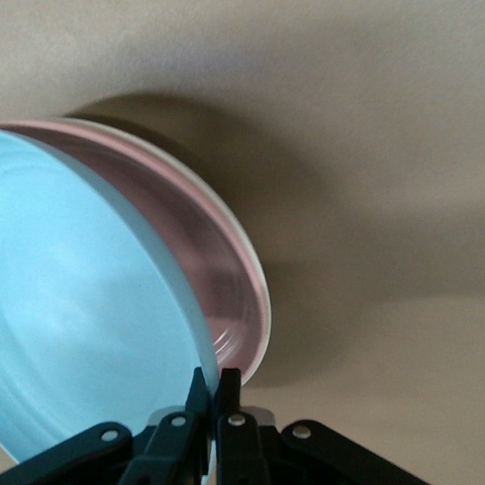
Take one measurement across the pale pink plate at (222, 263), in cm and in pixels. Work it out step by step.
Real size ~ 13.3 cm
Edge pixels: (60, 118), (269, 335)
Apparent size = sqrt((269 - 60)**2 + (335 - 118)**2) = 301 px
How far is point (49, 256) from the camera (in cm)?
17.2
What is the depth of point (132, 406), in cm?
18.5
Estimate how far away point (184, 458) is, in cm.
9.5
